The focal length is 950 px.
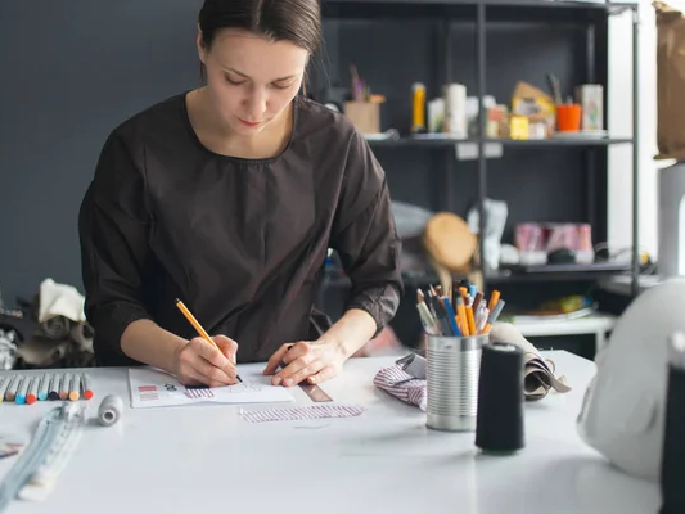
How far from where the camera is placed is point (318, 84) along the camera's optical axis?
3763mm

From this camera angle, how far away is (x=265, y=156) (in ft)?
6.23

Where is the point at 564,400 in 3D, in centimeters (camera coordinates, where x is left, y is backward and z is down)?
(-34, -147, 22)

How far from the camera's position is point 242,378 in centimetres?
164

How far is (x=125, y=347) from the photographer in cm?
176

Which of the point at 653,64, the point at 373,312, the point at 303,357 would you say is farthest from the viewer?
the point at 653,64

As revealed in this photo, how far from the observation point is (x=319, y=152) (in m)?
1.93

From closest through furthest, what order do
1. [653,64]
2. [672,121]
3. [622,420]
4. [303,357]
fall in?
[622,420]
[303,357]
[672,121]
[653,64]

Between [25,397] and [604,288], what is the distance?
3010 mm

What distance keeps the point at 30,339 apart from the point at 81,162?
1.09m

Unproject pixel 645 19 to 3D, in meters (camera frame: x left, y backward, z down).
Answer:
(-1.35, -4.23, -1.05)

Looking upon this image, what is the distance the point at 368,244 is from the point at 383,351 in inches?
43.9

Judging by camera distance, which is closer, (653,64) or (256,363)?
(256,363)

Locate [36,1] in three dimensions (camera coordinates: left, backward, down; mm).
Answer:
(1200, -3755, -1001)

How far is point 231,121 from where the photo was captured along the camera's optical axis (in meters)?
1.74

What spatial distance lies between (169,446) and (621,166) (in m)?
3.39

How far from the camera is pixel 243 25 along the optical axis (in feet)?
5.42

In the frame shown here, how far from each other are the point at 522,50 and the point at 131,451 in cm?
335

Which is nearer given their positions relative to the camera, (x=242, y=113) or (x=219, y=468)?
(x=219, y=468)

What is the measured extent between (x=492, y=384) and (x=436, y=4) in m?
2.97

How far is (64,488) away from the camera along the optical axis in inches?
41.1

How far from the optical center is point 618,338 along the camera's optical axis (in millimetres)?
1086

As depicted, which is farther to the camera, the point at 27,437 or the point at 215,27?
the point at 215,27
